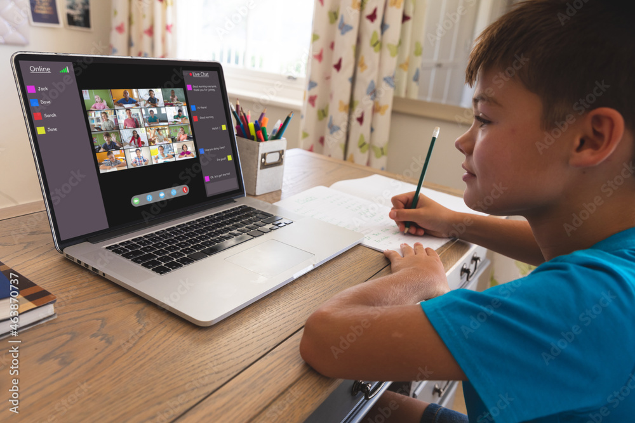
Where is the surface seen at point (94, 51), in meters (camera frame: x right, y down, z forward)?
(-1.36, -0.97, 2.64)

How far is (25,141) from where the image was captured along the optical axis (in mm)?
2287

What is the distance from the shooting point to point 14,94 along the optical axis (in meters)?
2.20

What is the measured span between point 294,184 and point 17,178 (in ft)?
6.27

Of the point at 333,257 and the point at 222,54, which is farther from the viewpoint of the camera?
the point at 222,54

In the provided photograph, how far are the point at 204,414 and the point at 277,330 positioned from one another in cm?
15

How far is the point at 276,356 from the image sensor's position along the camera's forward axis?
492 millimetres

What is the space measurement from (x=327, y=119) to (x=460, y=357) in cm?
176

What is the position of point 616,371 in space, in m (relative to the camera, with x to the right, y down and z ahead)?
(0.30, 0.16, 0.43)

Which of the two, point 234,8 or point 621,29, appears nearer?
point 621,29

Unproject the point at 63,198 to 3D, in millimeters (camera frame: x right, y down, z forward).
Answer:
(-363, -18, 619)

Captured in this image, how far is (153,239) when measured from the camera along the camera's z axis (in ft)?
2.24

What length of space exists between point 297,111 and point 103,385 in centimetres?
208

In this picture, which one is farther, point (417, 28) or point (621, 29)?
point (417, 28)

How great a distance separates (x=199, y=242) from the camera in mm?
693

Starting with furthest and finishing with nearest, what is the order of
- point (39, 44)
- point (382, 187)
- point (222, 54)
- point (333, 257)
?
point (222, 54) → point (39, 44) → point (382, 187) → point (333, 257)

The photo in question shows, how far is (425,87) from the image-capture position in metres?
1.93

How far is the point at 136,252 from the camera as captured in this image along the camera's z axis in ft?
2.09

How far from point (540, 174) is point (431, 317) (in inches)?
9.3

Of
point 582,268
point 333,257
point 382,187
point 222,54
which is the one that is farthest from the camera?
point 222,54

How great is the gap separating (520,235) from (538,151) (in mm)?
405

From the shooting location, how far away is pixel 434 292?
2.18 feet

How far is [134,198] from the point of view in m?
0.71
